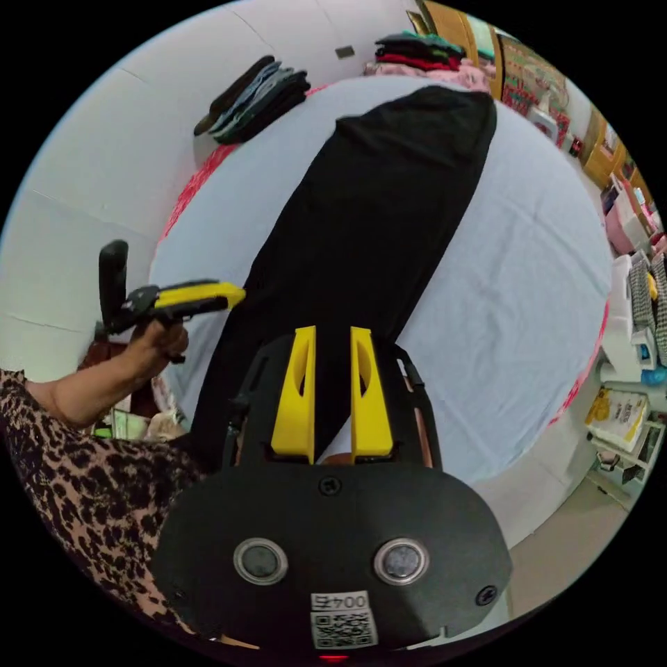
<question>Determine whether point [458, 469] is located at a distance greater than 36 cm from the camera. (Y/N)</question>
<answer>N</answer>
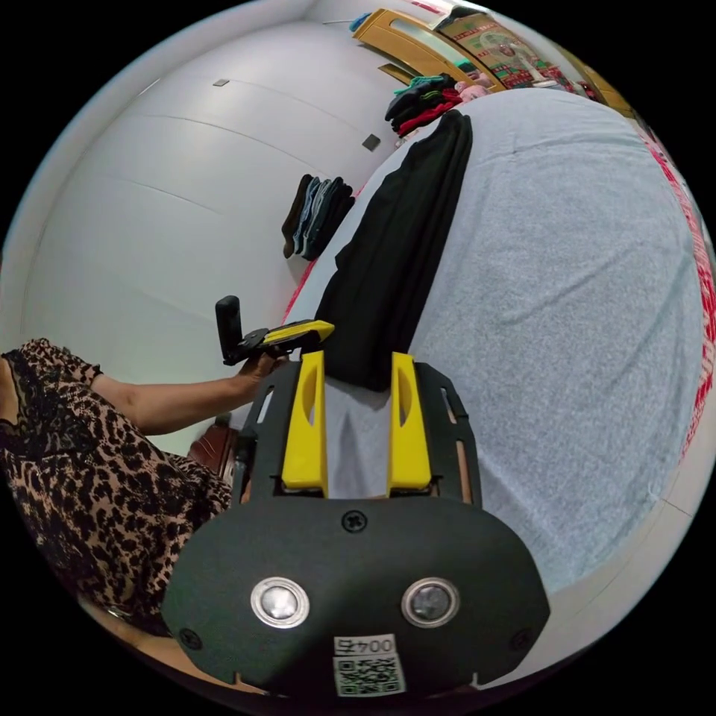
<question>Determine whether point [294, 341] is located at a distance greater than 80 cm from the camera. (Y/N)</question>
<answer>N</answer>
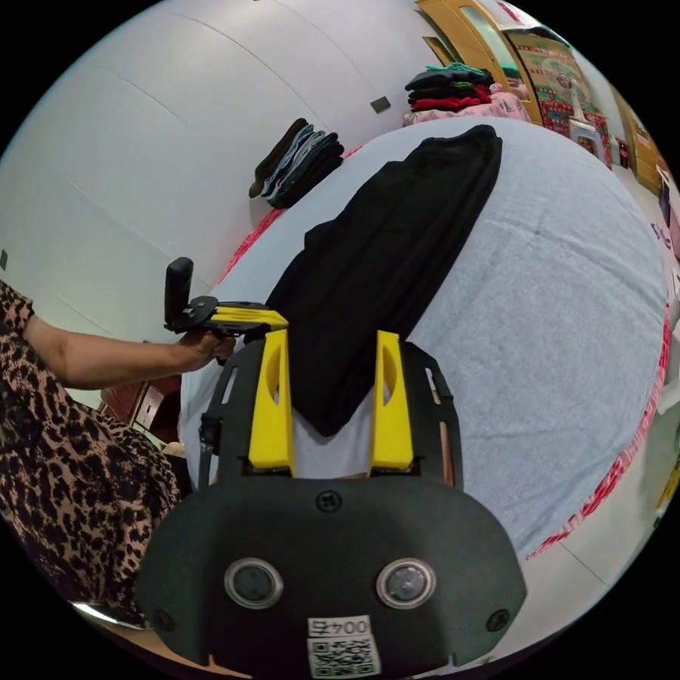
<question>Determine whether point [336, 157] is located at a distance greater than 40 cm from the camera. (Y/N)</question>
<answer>Y</answer>
